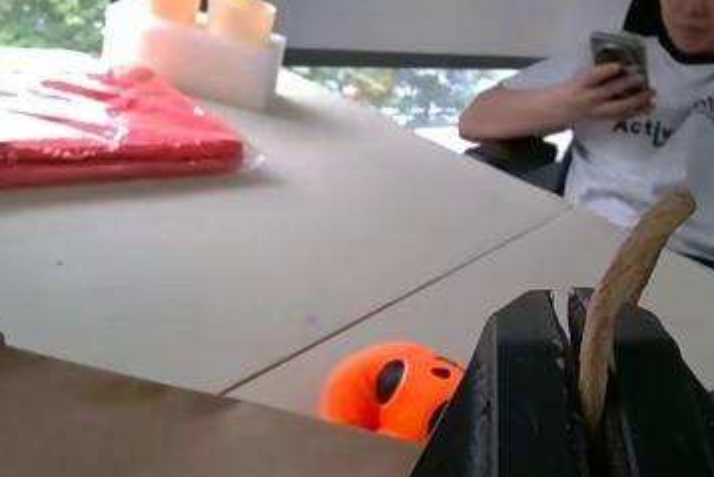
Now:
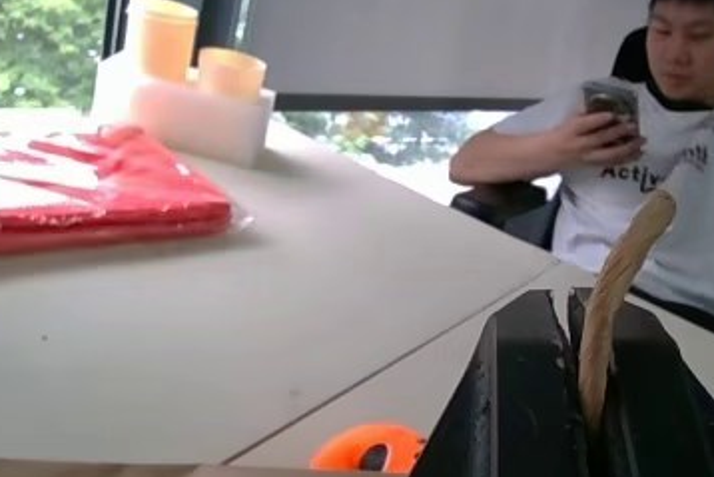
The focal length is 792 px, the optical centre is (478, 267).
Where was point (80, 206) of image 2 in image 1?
[94, 140]
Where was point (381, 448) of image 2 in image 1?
[398, 363]
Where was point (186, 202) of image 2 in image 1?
[198, 139]
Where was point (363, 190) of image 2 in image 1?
[374, 135]
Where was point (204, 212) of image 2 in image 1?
[216, 150]
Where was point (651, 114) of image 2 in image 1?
[662, 68]
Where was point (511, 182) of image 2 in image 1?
[522, 138]
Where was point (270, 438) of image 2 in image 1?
[286, 359]
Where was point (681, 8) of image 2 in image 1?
out of view
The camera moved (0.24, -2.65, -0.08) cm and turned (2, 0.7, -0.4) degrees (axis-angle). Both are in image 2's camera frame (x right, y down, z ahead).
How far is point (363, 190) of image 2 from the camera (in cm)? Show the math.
Same point in image 1: (374, 135)
Lens distortion: small
Without the rotation = (374, 135) rotated by (-2, -0.7, 0.4) degrees = (366, 162)
Shift in y = 162 - 190 = -28 px
Pixels from centre = 162 - 267 = -105 px
Depth = (focal length × move down - pixels from centre × move ahead) / shift = (792 × (-2.65) - (-105) × (-0.08)) / (-28) = (-2098.8 - 8.4) / (-28) = -2107.2 / (-28) = 75.3 cm
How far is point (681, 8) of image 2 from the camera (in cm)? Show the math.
Same point in image 1: out of view, so can't triangulate
Depth by eye ≈ 117.7 cm
